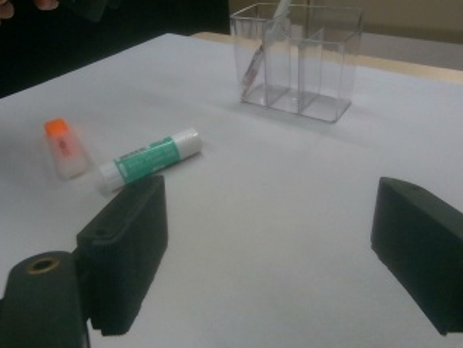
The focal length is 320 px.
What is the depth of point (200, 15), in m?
1.436
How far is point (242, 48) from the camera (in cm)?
35.1
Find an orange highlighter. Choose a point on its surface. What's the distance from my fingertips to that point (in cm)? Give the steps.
Where the fingertips would meet: pixel (265, 198), depth ≈ 11.2 cm
Orange highlighter: pixel (65, 148), depth ≈ 33.2 cm
Forward = object depth - fingertip depth = 33.2 - 11.2 = 22.0 cm
Right of the fingertips ≈ -19.4 cm
Down from the fingertips ≈ -3.6 cm
Straight-line distance = √(forward² + right² + down²) = √(22.0² + (-19.4)² + (-3.6)²) = 29.6 cm
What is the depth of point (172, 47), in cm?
58.5
